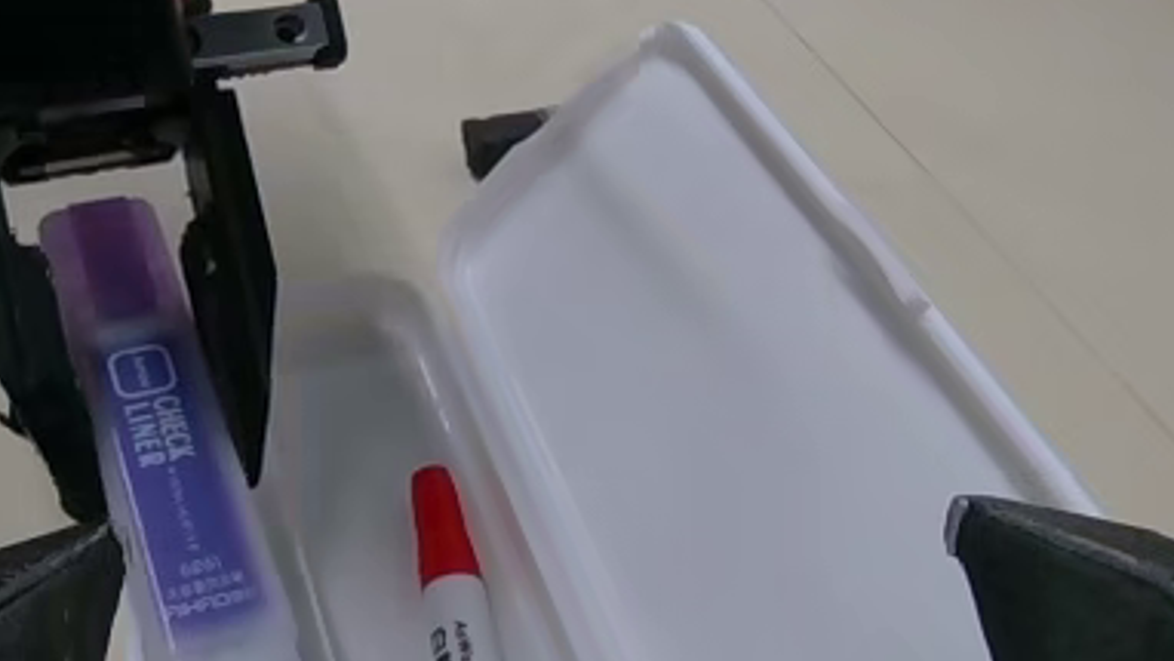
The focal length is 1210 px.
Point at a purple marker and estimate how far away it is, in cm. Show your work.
Location: (179, 502)
Opposite edges: (102, 468), (225, 427)
Size in pixels = sqrt((225 - 102)^2 + (468 - 427)^2) = 130 px
Physical size ≈ 2.4 cm
Distance from the camera = focal length * physical size / size in pixels = 1210 * 2.4 / 130 = 22.3 cm
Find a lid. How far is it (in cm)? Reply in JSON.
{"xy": [739, 419], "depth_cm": 24.2}
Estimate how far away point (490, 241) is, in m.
0.315
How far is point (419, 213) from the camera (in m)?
0.370
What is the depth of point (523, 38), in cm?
43.6
